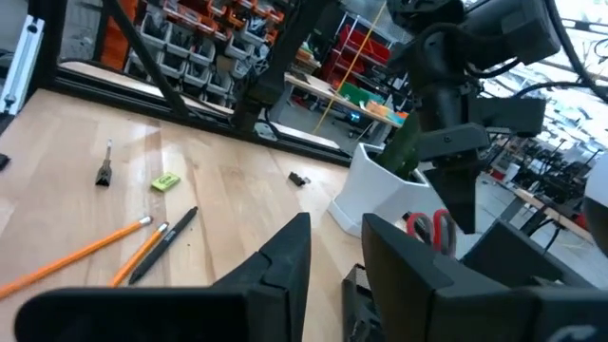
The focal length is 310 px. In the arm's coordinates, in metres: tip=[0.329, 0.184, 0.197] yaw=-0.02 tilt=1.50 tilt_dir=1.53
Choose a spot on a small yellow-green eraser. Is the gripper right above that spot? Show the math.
Small yellow-green eraser: at (163, 183)
Going straight down, the gripper lands: below the picture
Gap right in the picture ≈ -0.137 m
Gap up in the picture ≈ 0.284 m
Picture right, in the arm's axes = (cos(yaw), sin(yaw)) = (cos(-0.02), sin(-0.02)) = (1.000, -0.020)
Picture up, in the arm's axes = (-sin(yaw), cos(yaw)) = (0.020, 1.000)
Move = gap right × picture right + gap up × picture up = -0.137 × (1.000, -0.020) + 0.284 × (0.020, 1.000) = (-0.131, 0.287) m
New position = tip + move = (0.329, 0.184) + (-0.131, 0.287) = (0.198, 0.471) m
Length of the move = √((-0.131)² + 0.287²) = 0.315 m
Lined up (within 0.02 m)? 0.315 ≥ 0.02, so no
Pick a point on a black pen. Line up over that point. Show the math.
Black pen: at (153, 256)
Going straight down, the gripper lands: below the picture
Gap right in the picture ≈ -0.093 m
Gap up in the picture ≈ 0.158 m
Picture right, in the arm's axes = (cos(yaw), sin(yaw)) = (cos(-0.02), sin(-0.02)) = (1.000, -0.020)
Picture up, in the arm's axes = (-sin(yaw), cos(yaw)) = (0.020, 1.000)
Move = gap right × picture right + gap up × picture up = -0.093 × (1.000, -0.020) + 0.158 × (0.020, 1.000) = (-0.090, 0.160) m
New position = tip + move = (0.329, 0.184) + (-0.090, 0.160) = (0.239, 0.344) m
Length of the move = √((-0.090)² + 0.160²) = 0.184 m
Already lined up (within 0.02 m)? 0.184 ≥ 0.02, so no
